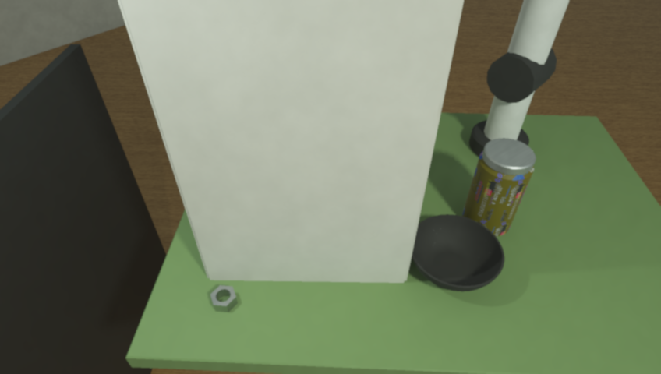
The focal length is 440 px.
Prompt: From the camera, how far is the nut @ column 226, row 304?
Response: about 603 mm

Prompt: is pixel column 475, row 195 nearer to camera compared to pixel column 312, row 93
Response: nope

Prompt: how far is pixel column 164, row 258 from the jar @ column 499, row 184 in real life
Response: about 1103 mm

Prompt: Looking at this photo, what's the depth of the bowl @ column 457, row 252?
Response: about 685 mm

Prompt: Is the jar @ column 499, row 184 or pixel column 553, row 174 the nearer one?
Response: the jar @ column 499, row 184

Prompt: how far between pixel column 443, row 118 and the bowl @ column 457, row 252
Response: about 380 mm

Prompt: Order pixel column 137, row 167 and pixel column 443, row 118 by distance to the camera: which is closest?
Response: pixel column 443, row 118

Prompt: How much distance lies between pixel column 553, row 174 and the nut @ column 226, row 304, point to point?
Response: about 637 mm

